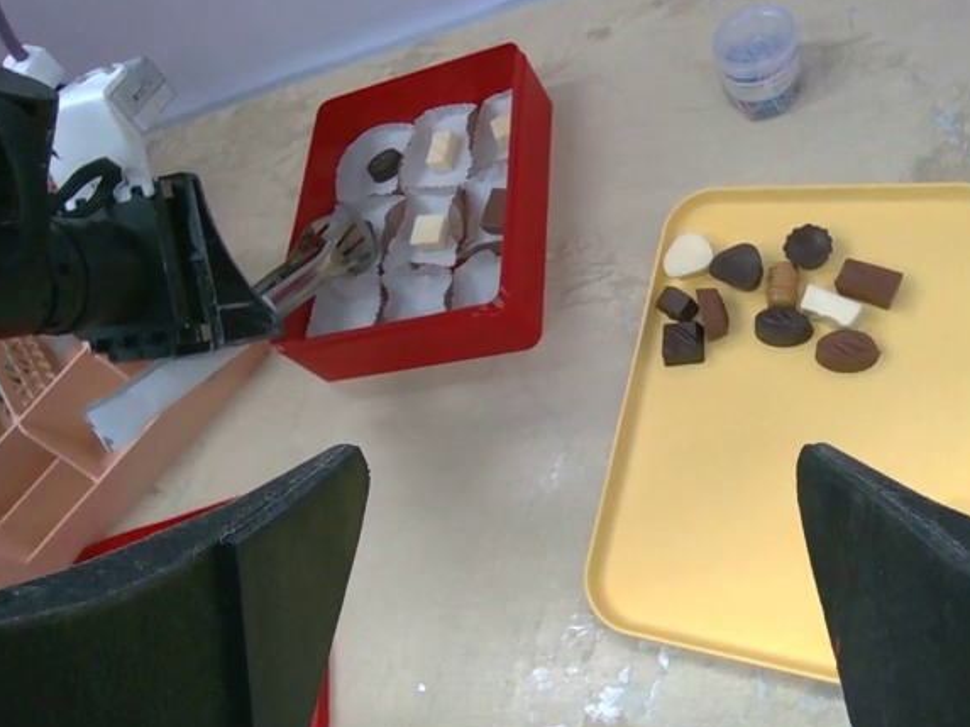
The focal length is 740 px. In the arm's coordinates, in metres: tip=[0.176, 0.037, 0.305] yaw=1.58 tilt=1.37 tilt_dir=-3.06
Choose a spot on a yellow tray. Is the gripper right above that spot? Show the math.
Yellow tray: at (696, 575)
Spot straight below the gripper: (776, 637)
Offset right in the picture ≈ -0.042 m
Offset up in the picture ≈ 0.036 m
Picture right, in the arm's axes = (cos(yaw), sin(yaw)) = (cos(1.58), sin(1.58)) = (-0.009, 1.000)
Picture up, in the arm's axes = (-sin(yaw), cos(yaw)) = (-1.000, -0.009)
Move = offset right × picture right + offset up × picture up = -0.042 × (-0.009, 1.000) + 0.036 × (-1.000, -0.009) = (-0.036, -0.042) m
Goal = tip + move = (0.176, 0.037) + (-0.036, -0.042) = (0.140, -0.005) m
Length of the move = √((-0.036)² + (-0.042)²) = 0.055 m
Lined up (within 0.02 m)? 0.055 ≥ 0.02, so no
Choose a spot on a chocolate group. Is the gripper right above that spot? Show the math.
Chocolate group: at (735, 268)
Spot straight below the gripper: (776, 637)
Offset right in the picture ≈ 0.002 m
Offset up in the picture ≈ 0.226 m
Picture right, in the arm's axes = (cos(yaw), sin(yaw)) = (cos(1.58), sin(1.58)) = (-0.009, 1.000)
Picture up, in the arm's axes = (-sin(yaw), cos(yaw)) = (-1.000, -0.009)
Move = offset right × picture right + offset up × picture up = 0.002 × (-0.009, 1.000) + 0.226 × (-1.000, -0.009) = (-0.226, 0.000) m
Goal = tip + move = (0.176, 0.037) + (-0.226, 0.000) = (-0.050, 0.037) m
Length of the move = √((-0.226)² + 0.000²) = 0.226 m
Lined up (within 0.02 m)? 0.226 ≥ 0.02, so no
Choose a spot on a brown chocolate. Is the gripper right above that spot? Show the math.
Brown chocolate: at (870, 282)
Spot straight below the gripper: (776, 637)
Offset right in the picture ≈ 0.082 m
Offset up in the picture ≈ 0.198 m
Picture right, in the arm's axes = (cos(yaw), sin(yaw)) = (cos(1.58), sin(1.58)) = (-0.009, 1.000)
Picture up, in the arm's axes = (-sin(yaw), cos(yaw)) = (-1.000, -0.009)
Move = offset right × picture right + offset up × picture up = 0.082 × (-0.009, 1.000) + 0.198 × (-1.000, -0.009) = (-0.199, 0.080) m
Goal = tip + move = (0.176, 0.037) + (-0.199, 0.080) = (-0.023, 0.117) m
Length of the move = √((-0.199)² + 0.080²) = 0.214 m
Lined up (within 0.02 m)? 0.214 ≥ 0.02, so no
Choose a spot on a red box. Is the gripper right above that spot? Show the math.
Red box: at (486, 329)
Spot straight below the gripper: (776, 637)
Offset right in the picture ≈ -0.168 m
Offset up in the picture ≈ 0.206 m
Picture right, in the arm's axes = (cos(yaw), sin(yaw)) = (cos(1.58), sin(1.58)) = (-0.009, 1.000)
Picture up, in the arm's axes = (-sin(yaw), cos(yaw)) = (-1.000, -0.009)
Move = offset right × picture right + offset up × picture up = -0.168 × (-0.009, 1.000) + 0.206 × (-1.000, -0.009) = (-0.204, -0.170) m
Goal = tip + move = (0.176, 0.037) + (-0.204, -0.170) = (-0.028, -0.133) m
Length of the move = √((-0.204)² + (-0.170)²) = 0.266 m
Lined up (within 0.02 m)? 0.266 ≥ 0.02, so no
